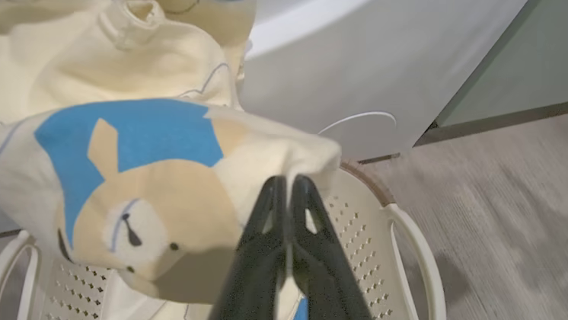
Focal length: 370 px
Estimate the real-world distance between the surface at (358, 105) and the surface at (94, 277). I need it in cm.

30 cm

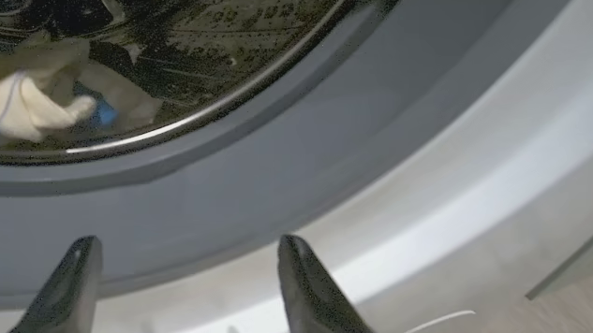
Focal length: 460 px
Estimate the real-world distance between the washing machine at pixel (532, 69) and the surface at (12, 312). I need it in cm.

24 cm

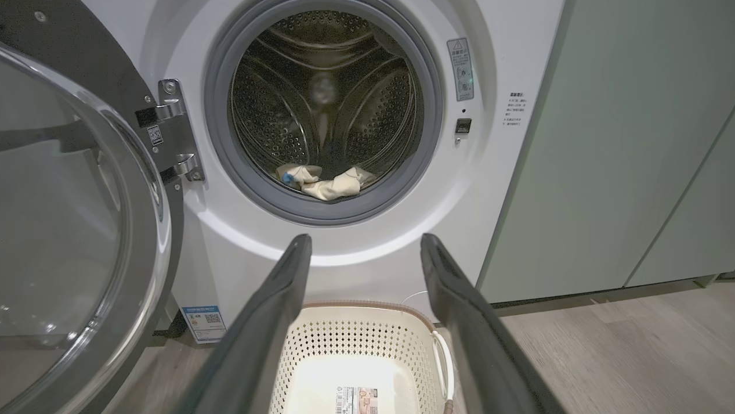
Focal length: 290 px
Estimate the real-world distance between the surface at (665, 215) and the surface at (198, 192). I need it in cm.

92 cm

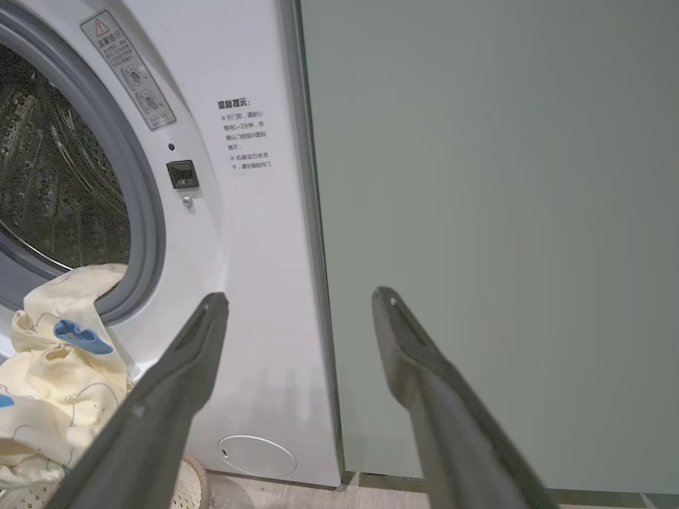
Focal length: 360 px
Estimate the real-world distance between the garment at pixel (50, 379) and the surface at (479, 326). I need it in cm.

44 cm

